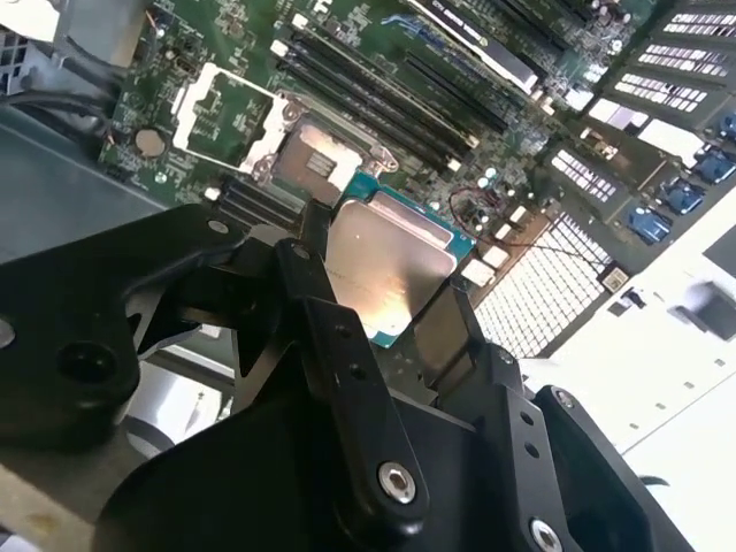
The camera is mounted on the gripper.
- How far from the camera would you say the cpu at x=385, y=268 is? A rough figure will do. Say it as you would aloud.
- One hundred forty-one millimetres
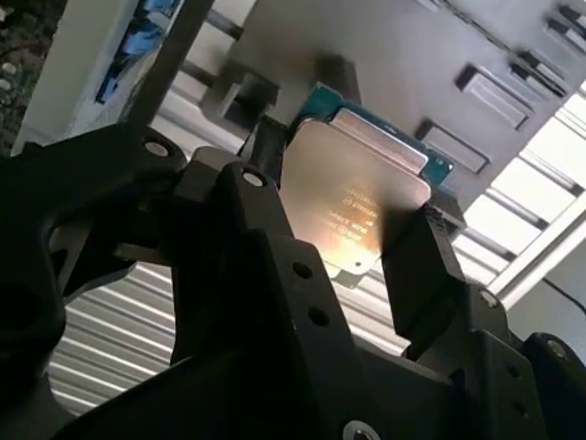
- How far from the camera would you say the chip at x=350, y=201 is? A rough figure will do. Say it as you would aloud.
- One hundred thirty-six millimetres
